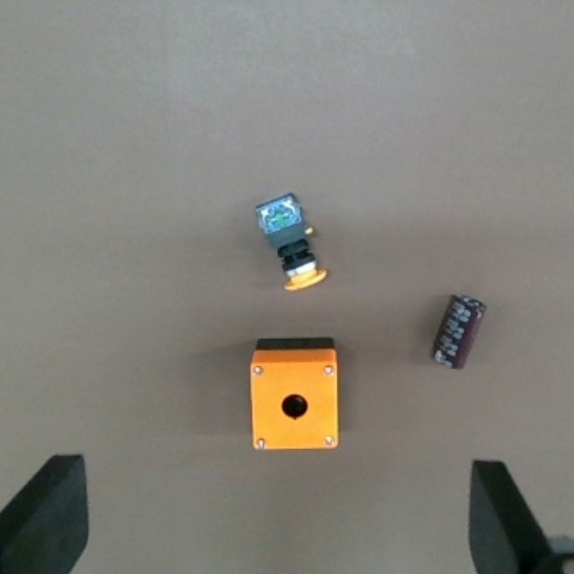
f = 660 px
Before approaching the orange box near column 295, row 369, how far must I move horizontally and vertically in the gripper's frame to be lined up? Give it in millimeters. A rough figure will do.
12 left / 93 down
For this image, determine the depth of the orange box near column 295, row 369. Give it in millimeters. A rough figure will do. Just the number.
544
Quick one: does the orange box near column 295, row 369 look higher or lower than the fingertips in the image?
higher
